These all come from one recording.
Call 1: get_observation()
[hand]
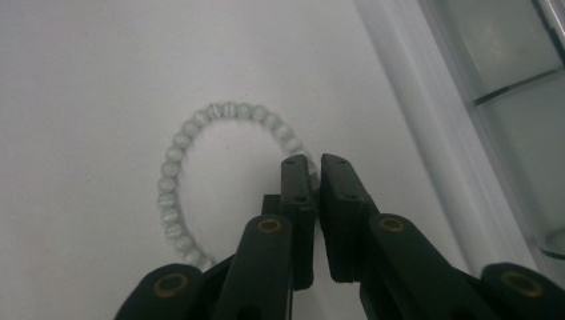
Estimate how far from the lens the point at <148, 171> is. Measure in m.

0.111

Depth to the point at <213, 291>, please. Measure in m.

0.061

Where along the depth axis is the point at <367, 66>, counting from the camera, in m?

0.121

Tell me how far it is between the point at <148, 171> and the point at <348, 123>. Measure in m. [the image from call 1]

0.081

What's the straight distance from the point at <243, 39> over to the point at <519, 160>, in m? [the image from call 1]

0.123

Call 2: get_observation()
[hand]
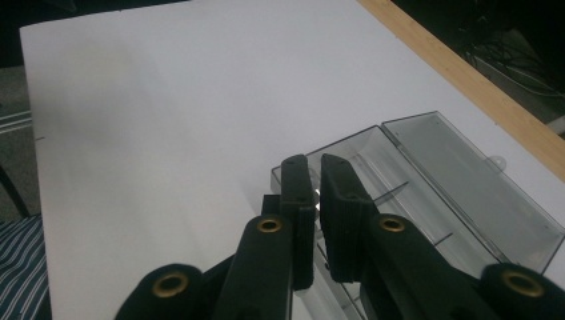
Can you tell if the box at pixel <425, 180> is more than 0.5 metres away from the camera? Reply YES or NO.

NO

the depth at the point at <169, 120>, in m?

0.326

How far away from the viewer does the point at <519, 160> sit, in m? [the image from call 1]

0.117

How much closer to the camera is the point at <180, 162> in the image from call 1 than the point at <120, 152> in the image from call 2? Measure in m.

0.184

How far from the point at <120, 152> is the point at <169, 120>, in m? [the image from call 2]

0.062

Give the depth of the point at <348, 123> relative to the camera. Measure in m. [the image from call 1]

0.117

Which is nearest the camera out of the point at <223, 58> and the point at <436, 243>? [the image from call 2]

point at <436, 243>

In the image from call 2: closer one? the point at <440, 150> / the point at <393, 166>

point at <393, 166>

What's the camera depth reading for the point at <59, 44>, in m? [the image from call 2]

0.376

